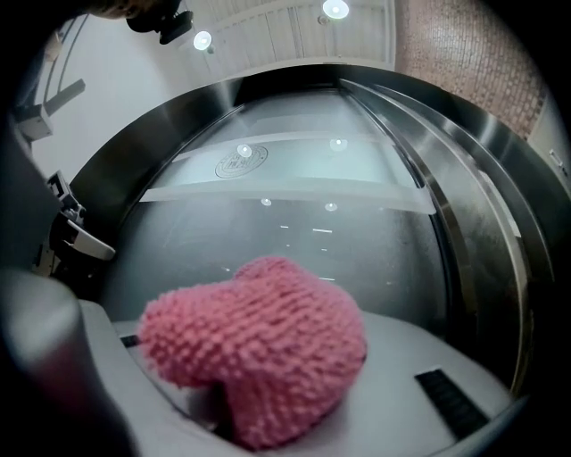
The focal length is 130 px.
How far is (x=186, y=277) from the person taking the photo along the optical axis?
16.8 centimetres

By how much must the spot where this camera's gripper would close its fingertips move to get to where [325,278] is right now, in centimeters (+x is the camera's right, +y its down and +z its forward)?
(5.1, -0.1, 3.2)

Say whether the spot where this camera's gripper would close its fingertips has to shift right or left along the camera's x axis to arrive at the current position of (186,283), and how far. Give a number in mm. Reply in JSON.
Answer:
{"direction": "left", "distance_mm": 137}

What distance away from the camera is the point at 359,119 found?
1.059 ft

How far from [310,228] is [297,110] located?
56.3cm

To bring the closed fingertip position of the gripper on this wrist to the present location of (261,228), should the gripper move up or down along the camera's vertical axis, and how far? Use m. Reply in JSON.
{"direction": "up", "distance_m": 0.056}

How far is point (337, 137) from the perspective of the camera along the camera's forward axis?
0.273 meters

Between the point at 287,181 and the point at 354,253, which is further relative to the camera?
the point at 287,181

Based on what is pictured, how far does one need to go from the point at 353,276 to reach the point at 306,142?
295 millimetres

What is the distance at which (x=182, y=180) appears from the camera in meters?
0.302

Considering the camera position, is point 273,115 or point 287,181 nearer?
point 287,181

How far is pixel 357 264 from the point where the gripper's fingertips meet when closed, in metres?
0.094

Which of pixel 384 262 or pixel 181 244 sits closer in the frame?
pixel 384 262

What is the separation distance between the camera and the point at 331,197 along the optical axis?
18.7cm

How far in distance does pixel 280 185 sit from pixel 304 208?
64 millimetres

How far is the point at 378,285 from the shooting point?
0.121m

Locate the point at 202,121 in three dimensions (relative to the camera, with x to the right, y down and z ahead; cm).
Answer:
(-46.2, -61.1, 56.7)

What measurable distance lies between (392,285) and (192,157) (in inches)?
22.89

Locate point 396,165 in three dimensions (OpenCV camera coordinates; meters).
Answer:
(0.208, -0.120, 0.193)

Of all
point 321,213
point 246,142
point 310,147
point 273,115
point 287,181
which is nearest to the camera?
point 321,213

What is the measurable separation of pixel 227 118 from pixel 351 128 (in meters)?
0.658

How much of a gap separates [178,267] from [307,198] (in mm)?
230

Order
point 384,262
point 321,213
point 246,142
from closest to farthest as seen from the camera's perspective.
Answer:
point 384,262
point 321,213
point 246,142

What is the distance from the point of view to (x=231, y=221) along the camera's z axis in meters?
0.200

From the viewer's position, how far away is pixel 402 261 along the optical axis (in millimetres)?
125

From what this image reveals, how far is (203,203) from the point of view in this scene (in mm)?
234

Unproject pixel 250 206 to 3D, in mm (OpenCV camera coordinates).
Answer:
(-55, -37, 207)
